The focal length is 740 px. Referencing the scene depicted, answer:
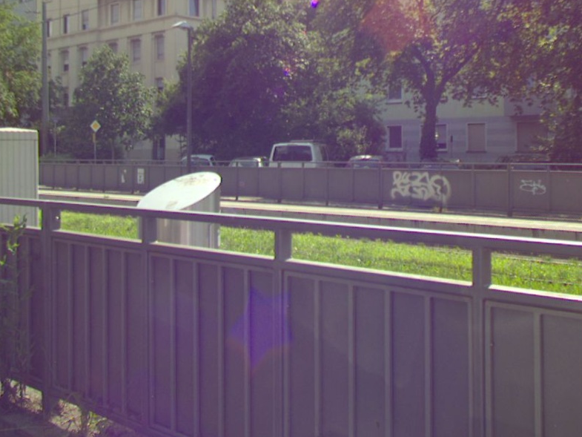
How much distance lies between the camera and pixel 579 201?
13.2 metres

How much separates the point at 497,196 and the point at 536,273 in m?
5.24

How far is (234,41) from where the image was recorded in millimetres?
33831

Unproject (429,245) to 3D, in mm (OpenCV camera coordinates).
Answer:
(2174, 407, 11956)

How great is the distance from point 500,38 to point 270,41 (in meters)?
11.7

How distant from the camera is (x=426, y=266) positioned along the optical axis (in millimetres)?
9329

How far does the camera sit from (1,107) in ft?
154

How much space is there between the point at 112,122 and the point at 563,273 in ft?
97.2

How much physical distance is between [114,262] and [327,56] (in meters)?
22.0

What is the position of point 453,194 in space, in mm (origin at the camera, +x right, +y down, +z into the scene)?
(3148, -486, 14692)

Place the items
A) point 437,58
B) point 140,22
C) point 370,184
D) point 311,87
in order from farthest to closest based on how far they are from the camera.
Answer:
point 140,22 → point 311,87 → point 437,58 → point 370,184

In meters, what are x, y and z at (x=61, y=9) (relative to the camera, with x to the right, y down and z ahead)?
(-21.85, -19.27, 67.67)

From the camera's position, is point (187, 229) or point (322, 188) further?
point (322, 188)

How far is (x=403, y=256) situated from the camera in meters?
10.4

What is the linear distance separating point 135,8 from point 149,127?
28255 millimetres

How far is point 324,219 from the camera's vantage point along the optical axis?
1370cm

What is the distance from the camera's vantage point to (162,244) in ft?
38.9

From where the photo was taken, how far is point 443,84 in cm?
2893

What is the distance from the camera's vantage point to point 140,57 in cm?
6066

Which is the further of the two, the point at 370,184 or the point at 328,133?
the point at 328,133

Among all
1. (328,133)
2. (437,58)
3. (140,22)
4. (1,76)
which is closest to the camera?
(437,58)

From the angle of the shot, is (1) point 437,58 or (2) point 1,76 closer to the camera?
(1) point 437,58

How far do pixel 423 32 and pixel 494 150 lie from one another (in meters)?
14.6
